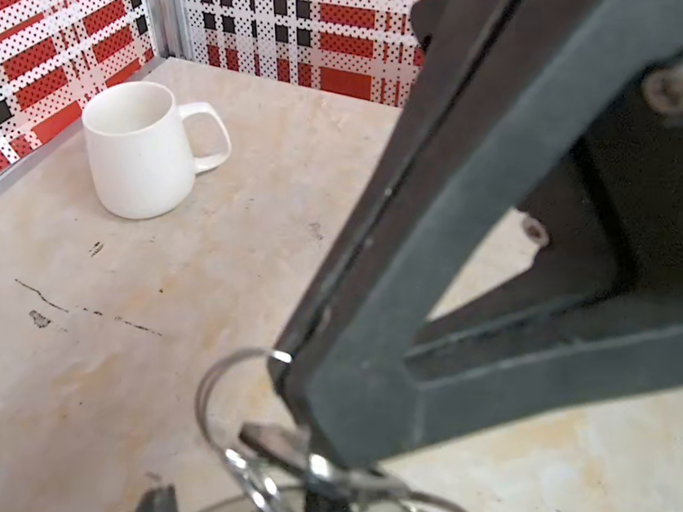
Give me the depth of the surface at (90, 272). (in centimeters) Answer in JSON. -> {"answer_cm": 43.2}
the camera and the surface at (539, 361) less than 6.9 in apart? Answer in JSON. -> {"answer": true}
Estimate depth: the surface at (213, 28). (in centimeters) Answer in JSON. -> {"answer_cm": 69.6}
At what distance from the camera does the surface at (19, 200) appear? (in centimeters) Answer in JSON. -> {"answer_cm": 48.5}
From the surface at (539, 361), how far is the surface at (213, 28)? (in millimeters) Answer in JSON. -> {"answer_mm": 708}
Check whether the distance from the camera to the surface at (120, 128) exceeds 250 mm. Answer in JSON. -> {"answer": true}
